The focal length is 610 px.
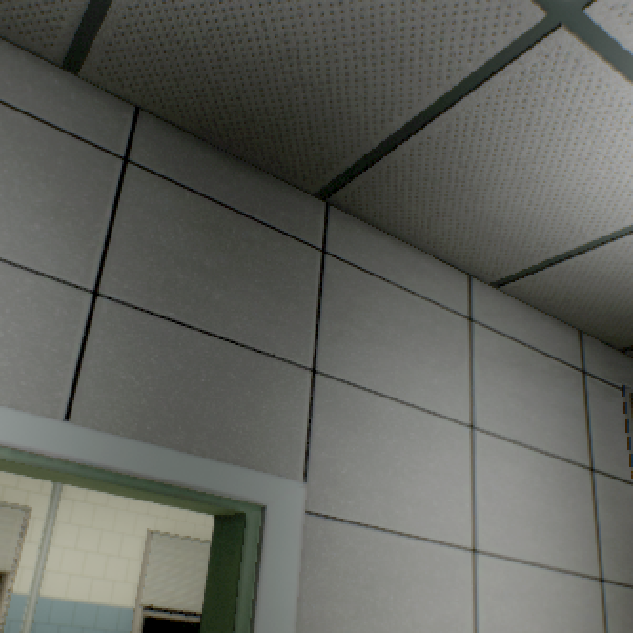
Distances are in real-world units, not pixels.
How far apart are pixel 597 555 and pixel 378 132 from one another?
2.09m

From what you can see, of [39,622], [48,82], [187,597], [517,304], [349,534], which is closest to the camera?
[48,82]

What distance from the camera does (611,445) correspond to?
3211 mm

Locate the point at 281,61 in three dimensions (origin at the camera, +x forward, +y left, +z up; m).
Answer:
(1.86, 0.12, 0.74)

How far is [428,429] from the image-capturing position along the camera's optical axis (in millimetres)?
2436

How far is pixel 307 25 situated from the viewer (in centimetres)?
176

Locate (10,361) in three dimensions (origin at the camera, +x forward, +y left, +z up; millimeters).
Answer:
(1507, 815, -119)

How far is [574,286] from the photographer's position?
294cm

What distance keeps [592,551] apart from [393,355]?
4.35 ft

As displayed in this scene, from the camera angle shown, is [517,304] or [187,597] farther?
[187,597]

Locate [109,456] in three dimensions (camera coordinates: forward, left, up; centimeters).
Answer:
(157, 57, -38)

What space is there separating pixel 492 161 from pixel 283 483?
128 cm

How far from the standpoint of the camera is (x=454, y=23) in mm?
1758

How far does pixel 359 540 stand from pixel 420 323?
3.11ft

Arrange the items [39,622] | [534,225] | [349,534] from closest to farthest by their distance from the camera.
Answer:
[349,534] < [534,225] < [39,622]

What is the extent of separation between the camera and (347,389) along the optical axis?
7.35ft

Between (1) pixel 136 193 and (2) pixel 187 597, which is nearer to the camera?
(1) pixel 136 193

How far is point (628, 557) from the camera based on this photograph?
301 centimetres

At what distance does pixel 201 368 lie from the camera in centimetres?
188

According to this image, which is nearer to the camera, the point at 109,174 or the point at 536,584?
the point at 109,174

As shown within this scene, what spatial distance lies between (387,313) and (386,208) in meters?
0.40

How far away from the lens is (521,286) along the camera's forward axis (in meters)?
2.97

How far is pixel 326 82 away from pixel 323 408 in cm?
104
